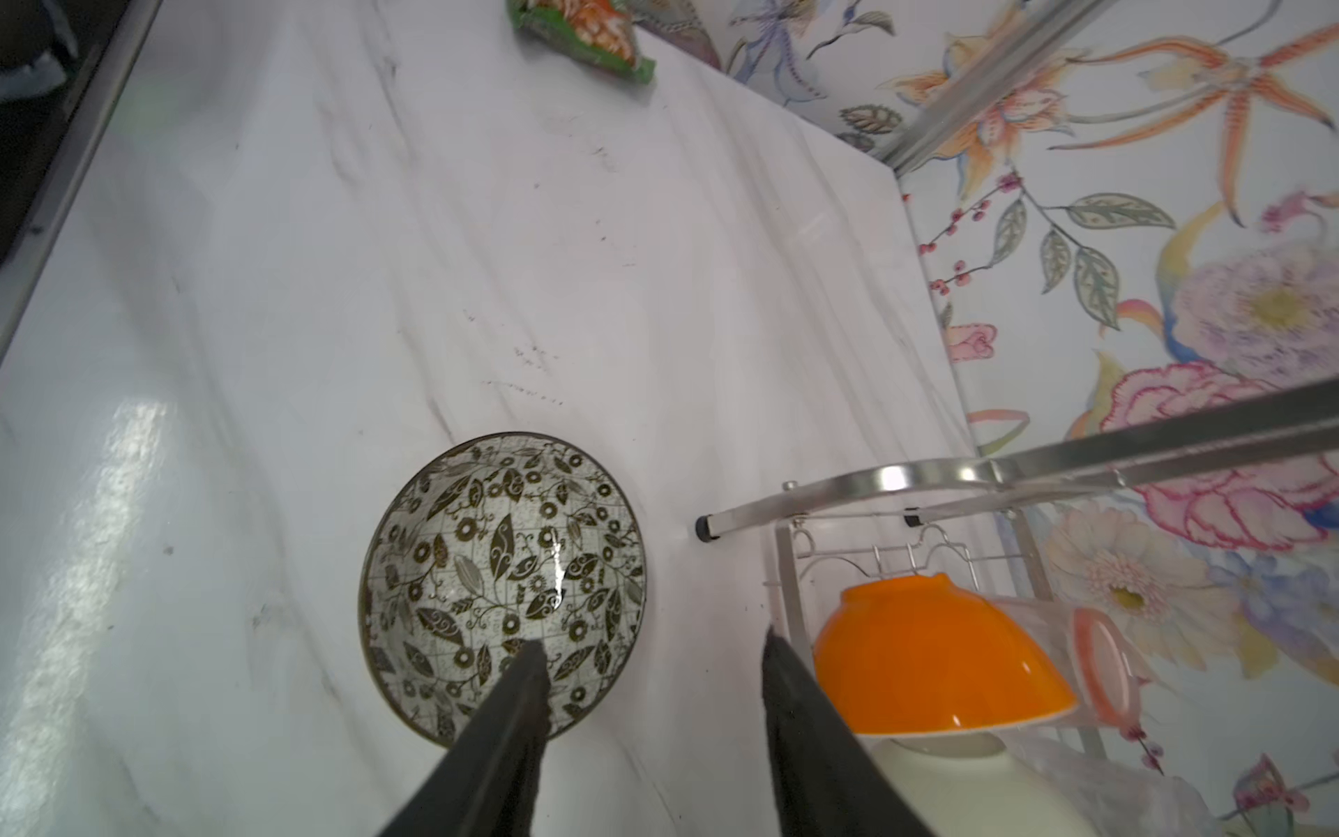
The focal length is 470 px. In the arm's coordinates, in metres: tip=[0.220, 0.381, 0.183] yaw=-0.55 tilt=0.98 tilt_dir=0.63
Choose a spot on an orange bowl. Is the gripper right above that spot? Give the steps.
Orange bowl: pixel (927, 664)
Going straight down, the gripper lands at: (479, 636)
Gap right in the picture ≈ 0.159 m
Gap up in the picture ≈ -0.010 m
Picture right, in the arm's axes = (cos(yaw), sin(yaw)) = (cos(-0.55), sin(-0.55)) = (0.853, -0.523)
Picture up, in the arm's axes = (-sin(yaw), cos(yaw)) = (0.523, 0.853)
Move = gap right × picture right + gap up × picture up = 0.159 × (0.853, -0.523) + (-0.010) × (0.523, 0.853) = (0.130, -0.092) m
New position = tip + move = (0.220, 0.381) + (0.130, -0.092) = (0.350, 0.289) m
Length of the move = √(0.130² + (-0.092)²) = 0.159 m
Lined up (within 0.02 m)? 0.159 ≥ 0.02, so no
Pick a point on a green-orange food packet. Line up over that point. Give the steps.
Green-orange food packet: pixel (579, 30)
Going straight down, the gripper lands at: (479, 636)
Gap right in the picture ≈ 0.019 m
Gap up in the picture ≈ 0.414 m
Picture right, in the arm's axes = (cos(yaw), sin(yaw)) = (cos(-0.55), sin(-0.55)) = (0.853, -0.523)
Picture up, in the arm's axes = (-sin(yaw), cos(yaw)) = (0.523, 0.853)
Move = gap right × picture right + gap up × picture up = 0.019 × (0.853, -0.523) + 0.414 × (0.523, 0.853) = (0.233, 0.343) m
New position = tip + move = (0.220, 0.381) + (0.233, 0.343) = (0.453, 0.724) m
Length of the move = √(0.233² + 0.343²) = 0.415 m
Lined up before the move (within 0.02 m)? 0.415 ≥ 0.02, so no
